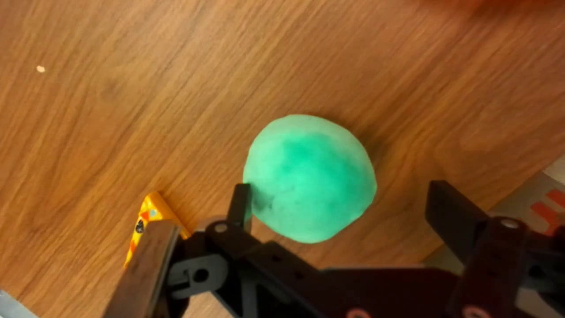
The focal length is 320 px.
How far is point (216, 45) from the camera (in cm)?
19.6
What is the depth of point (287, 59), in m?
0.193
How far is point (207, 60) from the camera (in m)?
0.200
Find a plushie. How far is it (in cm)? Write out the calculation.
Position in the image: (309, 176)
Edge pixels: (256, 136), (357, 219)
Apparent size = √((357 - 256)² + (219 - 136)²) = 131 px
Real size ≈ 6.8 cm
Distance = focal length · real size / apparent size = 320 · 6.8 / 131 = 16.6 cm
